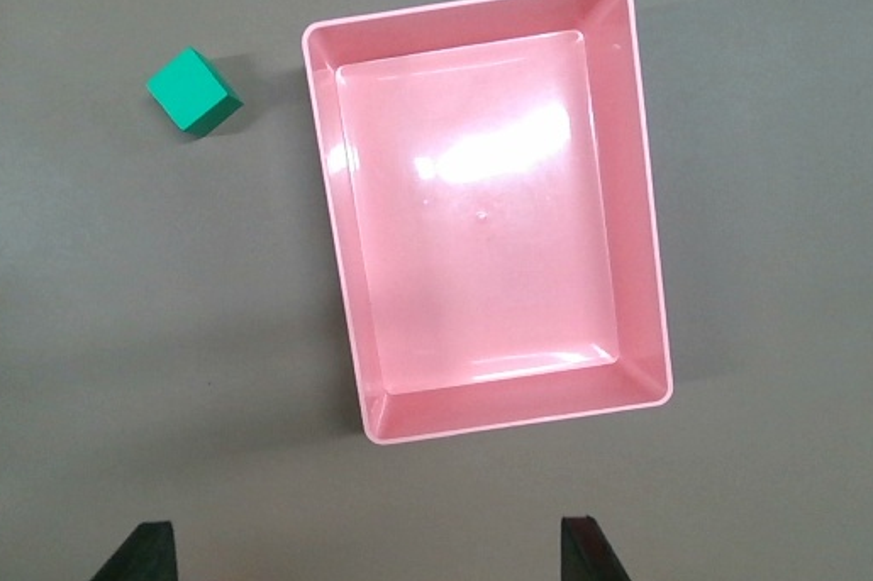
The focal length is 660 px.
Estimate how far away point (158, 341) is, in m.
0.602
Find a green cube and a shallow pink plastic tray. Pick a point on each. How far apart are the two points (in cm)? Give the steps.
Green cube: at (189, 88), depth ≈ 52.5 cm
Shallow pink plastic tray: at (482, 122), depth ≈ 57.3 cm
Difference across the image ≈ 24.1 cm
Depth difference = 57.3 − 52.5 = 4.8 cm
Distance = √(difference across the image² + depth difference²) = √(24.1² + 4.8²) = 24.6 cm
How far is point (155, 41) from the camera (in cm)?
56.7
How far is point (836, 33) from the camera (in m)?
0.559
